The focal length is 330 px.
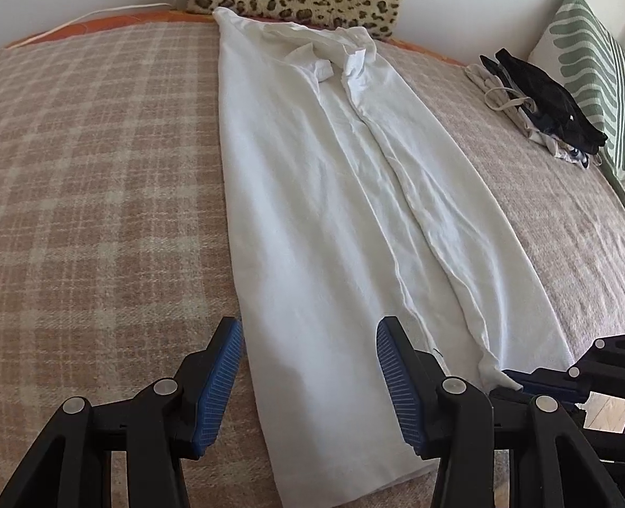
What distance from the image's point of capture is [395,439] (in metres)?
0.14

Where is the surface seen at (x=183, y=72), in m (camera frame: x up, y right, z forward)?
(0.178, -0.127, 0.266)

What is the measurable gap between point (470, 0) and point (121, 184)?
0.82 metres

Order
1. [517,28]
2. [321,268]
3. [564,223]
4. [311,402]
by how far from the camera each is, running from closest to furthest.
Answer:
[311,402]
[321,268]
[564,223]
[517,28]

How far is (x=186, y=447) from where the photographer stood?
63 mm

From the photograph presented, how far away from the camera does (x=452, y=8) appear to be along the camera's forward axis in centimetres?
54.1

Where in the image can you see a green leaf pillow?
(590, 74)

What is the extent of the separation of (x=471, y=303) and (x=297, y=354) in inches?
4.74

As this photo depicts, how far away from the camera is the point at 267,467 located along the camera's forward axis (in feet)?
0.40

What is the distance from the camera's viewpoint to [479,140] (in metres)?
0.35

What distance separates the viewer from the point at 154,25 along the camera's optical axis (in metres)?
0.33

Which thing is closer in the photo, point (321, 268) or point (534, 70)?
point (321, 268)

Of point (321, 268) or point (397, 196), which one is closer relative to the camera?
point (321, 268)

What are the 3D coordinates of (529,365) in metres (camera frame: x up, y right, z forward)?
(-0.079, 0.149, 0.179)

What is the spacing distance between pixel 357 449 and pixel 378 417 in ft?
0.06

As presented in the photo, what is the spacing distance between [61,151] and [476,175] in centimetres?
35.9

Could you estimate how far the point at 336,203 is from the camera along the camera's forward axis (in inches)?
8.31

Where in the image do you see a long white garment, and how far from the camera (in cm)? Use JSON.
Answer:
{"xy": [343, 205], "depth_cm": 21.1}

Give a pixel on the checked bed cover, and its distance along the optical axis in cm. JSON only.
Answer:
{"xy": [51, 205], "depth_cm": 15.7}

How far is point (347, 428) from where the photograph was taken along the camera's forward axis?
0.443ft
